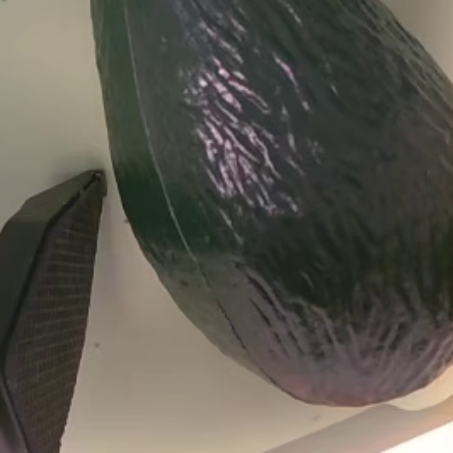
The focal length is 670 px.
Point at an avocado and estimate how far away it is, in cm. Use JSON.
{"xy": [297, 130], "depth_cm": 8.9}
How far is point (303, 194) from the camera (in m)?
0.09
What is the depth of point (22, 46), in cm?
12.1
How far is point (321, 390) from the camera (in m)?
0.11
